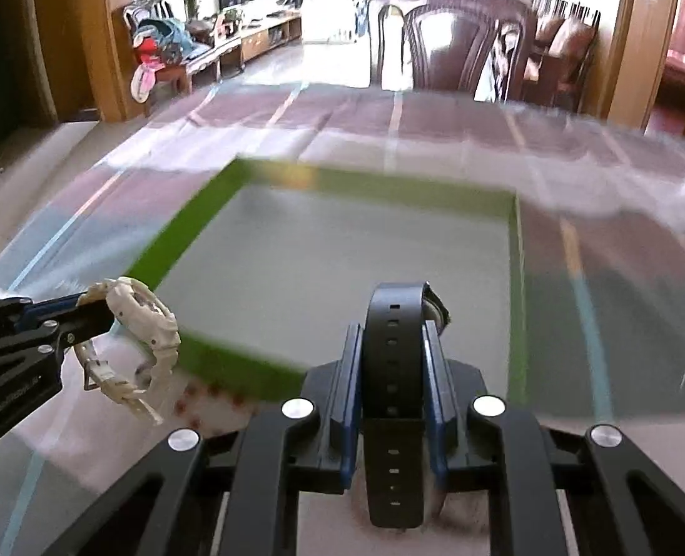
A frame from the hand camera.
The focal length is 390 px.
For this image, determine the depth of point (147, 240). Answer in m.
0.397
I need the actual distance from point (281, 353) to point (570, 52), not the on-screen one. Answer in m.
2.584
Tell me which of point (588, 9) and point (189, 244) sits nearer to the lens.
point (189, 244)
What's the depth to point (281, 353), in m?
0.289
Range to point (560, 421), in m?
0.231
